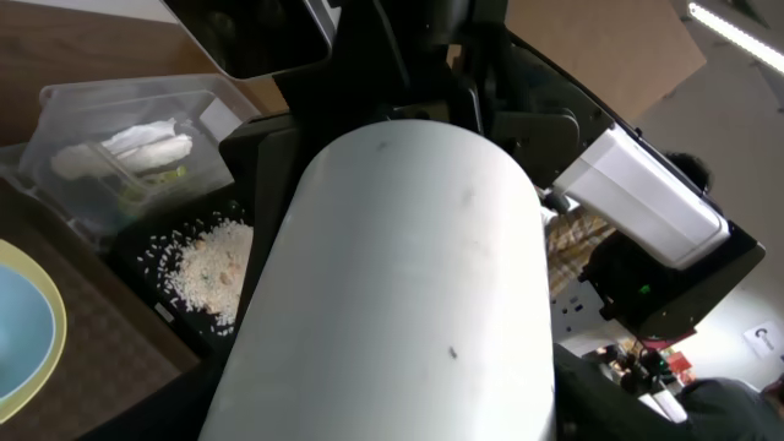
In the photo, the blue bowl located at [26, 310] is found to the left of the gripper.
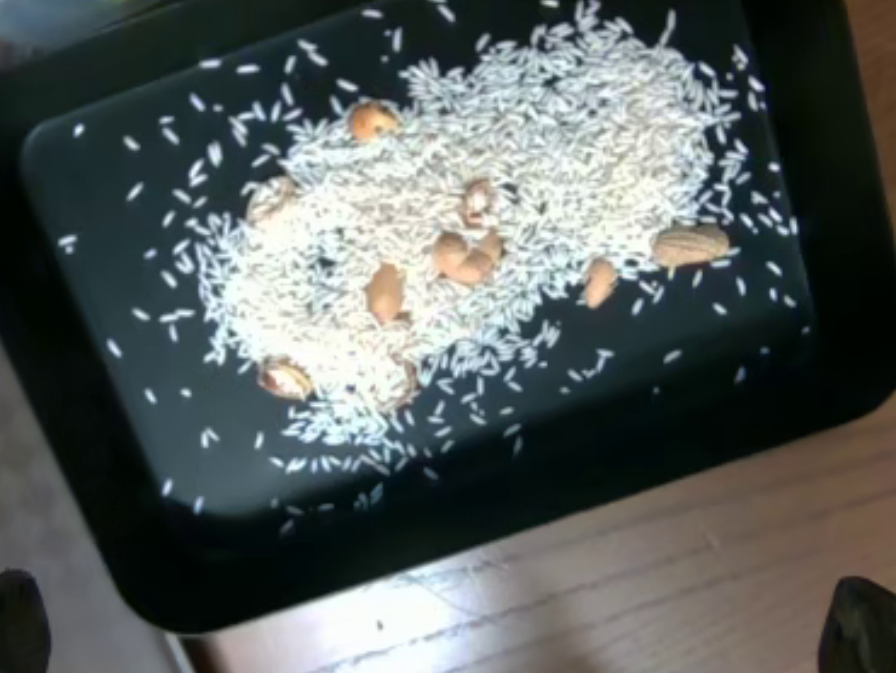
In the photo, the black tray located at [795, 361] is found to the right of the gripper.
